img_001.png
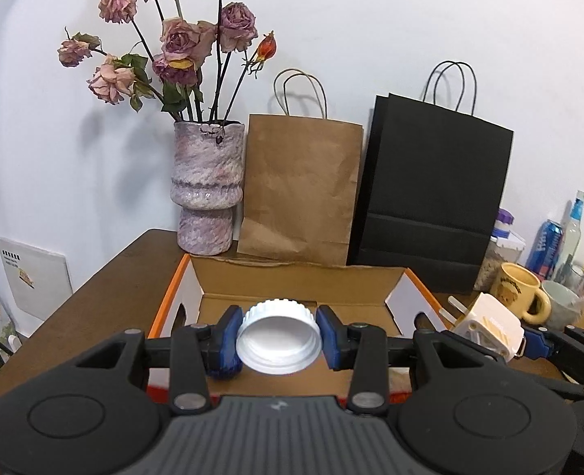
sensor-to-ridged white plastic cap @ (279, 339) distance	14 cm
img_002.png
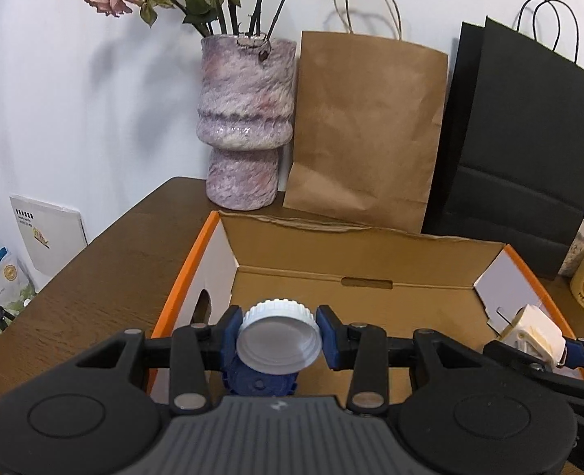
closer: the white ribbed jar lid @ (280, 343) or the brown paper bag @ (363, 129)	the white ribbed jar lid
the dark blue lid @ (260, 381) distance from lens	16 cm
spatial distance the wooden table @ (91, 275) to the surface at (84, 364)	27 cm
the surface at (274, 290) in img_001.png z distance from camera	45 cm
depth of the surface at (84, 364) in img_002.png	7 cm
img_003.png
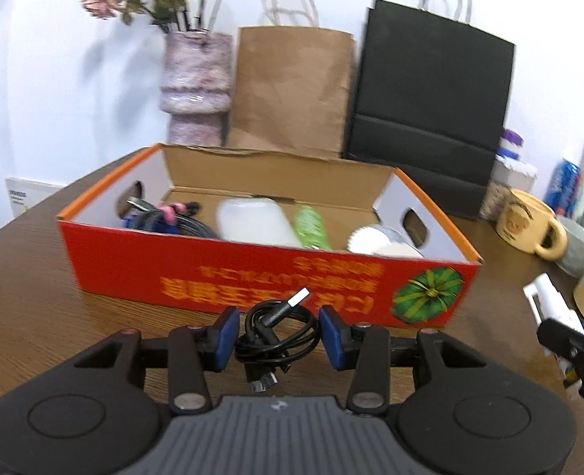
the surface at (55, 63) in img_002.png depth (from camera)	46 cm
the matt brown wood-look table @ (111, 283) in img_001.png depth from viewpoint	43 cm
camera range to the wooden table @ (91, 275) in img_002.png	29 cm
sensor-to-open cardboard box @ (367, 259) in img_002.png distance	32 cm
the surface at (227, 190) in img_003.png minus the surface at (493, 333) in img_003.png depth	18 cm
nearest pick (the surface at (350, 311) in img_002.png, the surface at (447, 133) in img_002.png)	the surface at (350, 311) in img_002.png
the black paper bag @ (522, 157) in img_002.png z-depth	31 cm
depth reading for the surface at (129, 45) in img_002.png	43 cm
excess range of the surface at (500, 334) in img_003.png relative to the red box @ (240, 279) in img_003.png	3 cm
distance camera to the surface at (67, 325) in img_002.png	23 cm
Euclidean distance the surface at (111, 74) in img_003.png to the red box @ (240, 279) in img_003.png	69 cm
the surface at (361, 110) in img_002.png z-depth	38 cm
